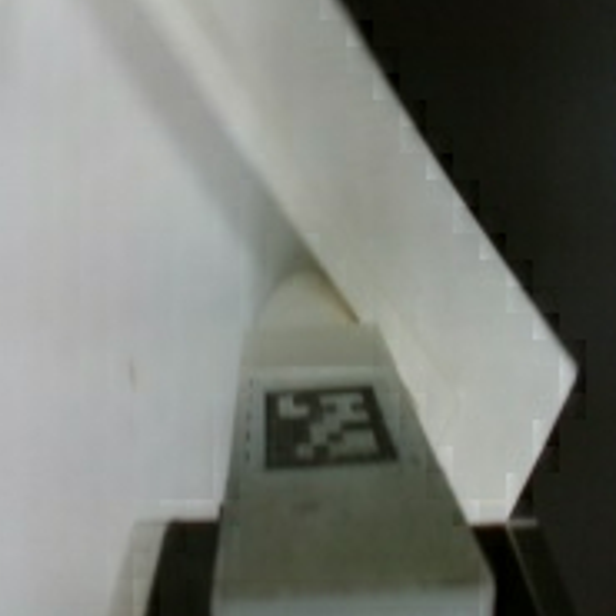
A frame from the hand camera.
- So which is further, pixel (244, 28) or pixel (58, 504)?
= pixel (58, 504)
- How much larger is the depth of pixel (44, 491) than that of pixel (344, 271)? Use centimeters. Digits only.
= 3.3
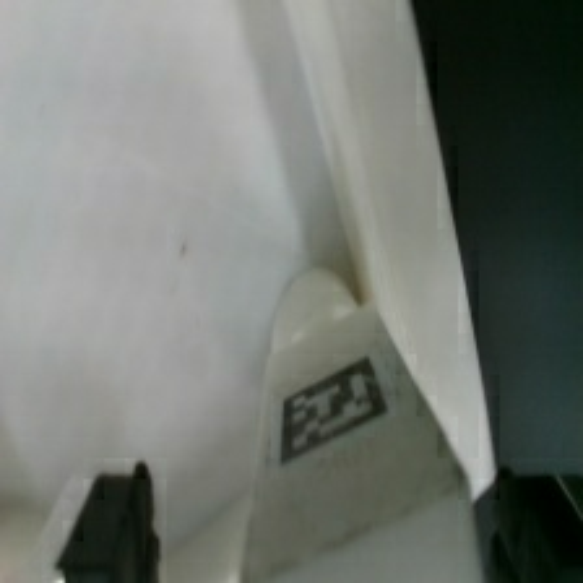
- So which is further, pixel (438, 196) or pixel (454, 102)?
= pixel (454, 102)
